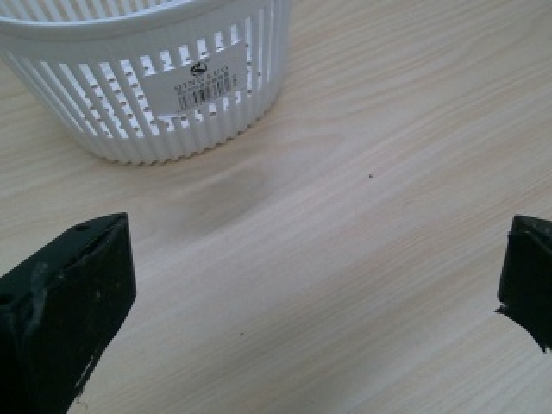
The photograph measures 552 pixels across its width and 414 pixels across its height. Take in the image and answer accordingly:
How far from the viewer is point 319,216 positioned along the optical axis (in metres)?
0.211

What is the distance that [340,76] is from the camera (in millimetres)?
262

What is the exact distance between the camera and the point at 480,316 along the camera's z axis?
186mm

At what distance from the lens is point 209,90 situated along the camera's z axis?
0.185m

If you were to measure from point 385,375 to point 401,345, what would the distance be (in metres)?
0.016

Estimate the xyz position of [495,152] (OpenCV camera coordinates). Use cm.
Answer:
(14.0, -3.5, 23.4)

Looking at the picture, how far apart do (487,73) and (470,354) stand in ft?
0.654

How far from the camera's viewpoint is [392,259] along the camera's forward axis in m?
0.200

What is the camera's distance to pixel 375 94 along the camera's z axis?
255mm

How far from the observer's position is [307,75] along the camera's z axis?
26.3 cm

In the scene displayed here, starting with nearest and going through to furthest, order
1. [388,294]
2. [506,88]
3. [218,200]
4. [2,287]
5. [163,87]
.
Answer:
1. [2,287]
2. [163,87]
3. [388,294]
4. [218,200]
5. [506,88]

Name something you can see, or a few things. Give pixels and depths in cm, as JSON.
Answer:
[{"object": "white basket", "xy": [142, 78], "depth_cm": 16.3}]

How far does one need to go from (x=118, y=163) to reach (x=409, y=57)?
21.5 cm

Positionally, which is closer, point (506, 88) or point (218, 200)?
point (218, 200)

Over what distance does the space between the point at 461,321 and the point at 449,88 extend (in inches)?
6.33

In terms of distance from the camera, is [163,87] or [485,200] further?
[485,200]

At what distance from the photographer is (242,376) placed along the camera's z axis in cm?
17.2

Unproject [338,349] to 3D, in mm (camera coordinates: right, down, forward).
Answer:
(30, 68, 178)
